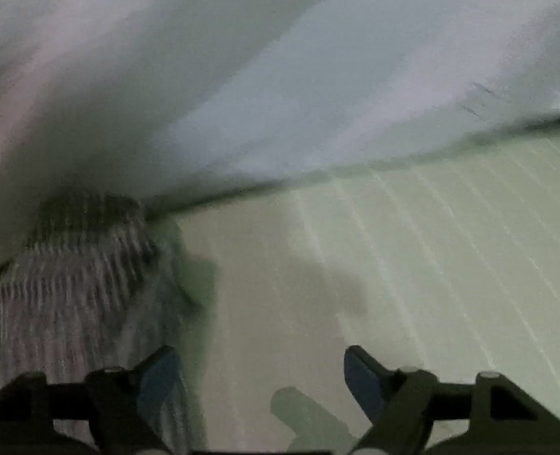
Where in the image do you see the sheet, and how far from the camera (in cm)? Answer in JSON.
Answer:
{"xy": [257, 40], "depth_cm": 26.2}

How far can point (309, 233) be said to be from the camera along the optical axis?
0.284 m

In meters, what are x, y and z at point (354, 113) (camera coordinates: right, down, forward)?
(0.066, -0.101, 0.315)

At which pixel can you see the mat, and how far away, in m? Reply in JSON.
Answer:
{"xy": [456, 264], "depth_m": 0.239}

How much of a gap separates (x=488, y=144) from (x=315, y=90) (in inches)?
7.38

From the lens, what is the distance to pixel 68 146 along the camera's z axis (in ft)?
0.862

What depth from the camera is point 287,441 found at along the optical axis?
0.176m

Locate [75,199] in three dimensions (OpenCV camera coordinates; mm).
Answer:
(-182, -28, 297)

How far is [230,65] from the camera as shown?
270 mm

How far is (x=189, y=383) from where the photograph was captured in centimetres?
20.8

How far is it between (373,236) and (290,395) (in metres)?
0.132

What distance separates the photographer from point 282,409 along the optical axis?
0.624 feet

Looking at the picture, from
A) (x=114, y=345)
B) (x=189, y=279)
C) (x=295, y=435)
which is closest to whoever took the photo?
(x=295, y=435)

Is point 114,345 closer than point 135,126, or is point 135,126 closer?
point 114,345

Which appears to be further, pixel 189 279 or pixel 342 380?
pixel 189 279

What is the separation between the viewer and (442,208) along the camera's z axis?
0.281 metres

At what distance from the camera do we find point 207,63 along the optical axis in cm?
26.3

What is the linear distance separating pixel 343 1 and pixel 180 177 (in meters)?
0.206

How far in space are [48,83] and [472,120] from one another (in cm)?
38.3
